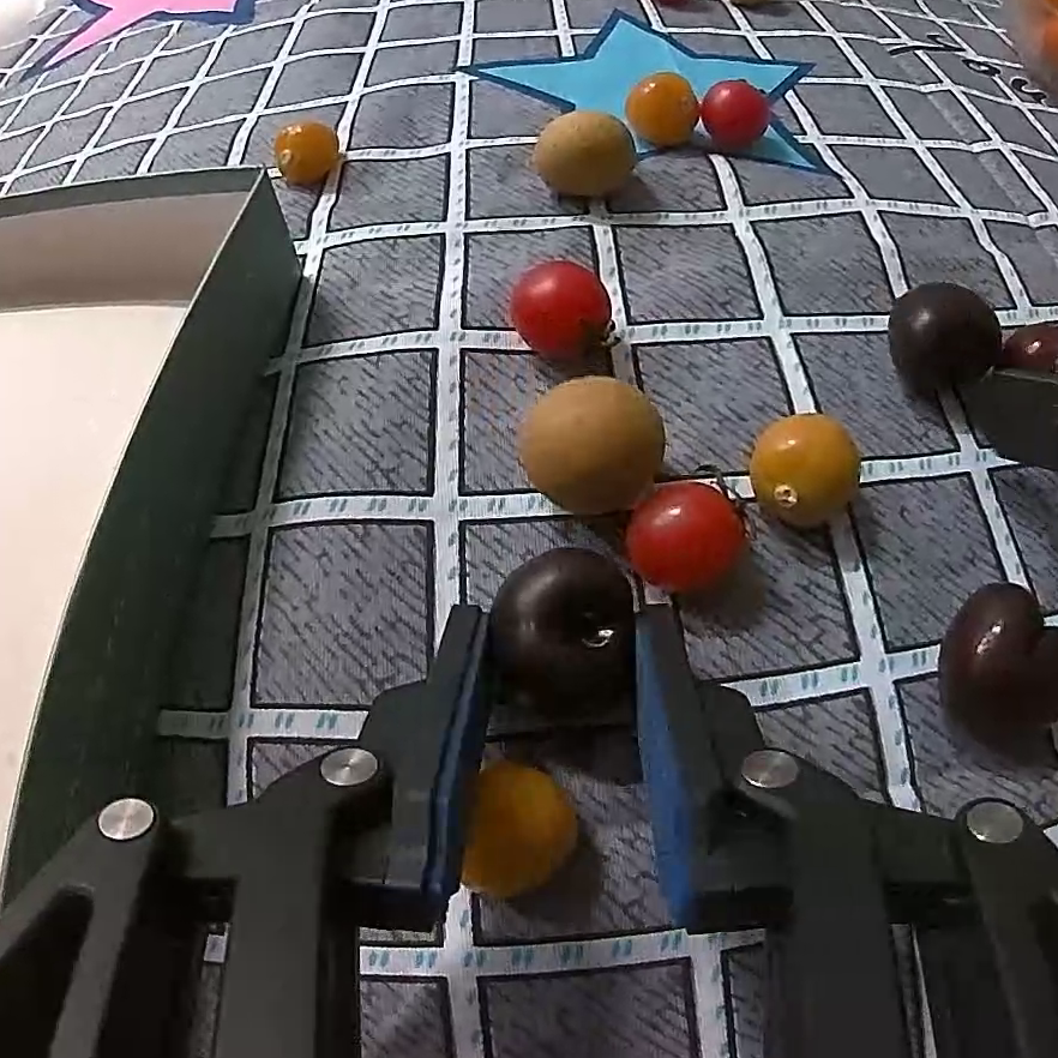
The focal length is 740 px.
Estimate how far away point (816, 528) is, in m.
0.14
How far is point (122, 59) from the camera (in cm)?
28.5
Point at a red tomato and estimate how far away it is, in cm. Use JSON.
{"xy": [684, 535], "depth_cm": 12.5}
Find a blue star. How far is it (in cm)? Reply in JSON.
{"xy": [590, 79], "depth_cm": 24.2}
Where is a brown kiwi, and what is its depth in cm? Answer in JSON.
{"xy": [590, 443], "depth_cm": 13.1}
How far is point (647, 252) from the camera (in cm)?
18.9
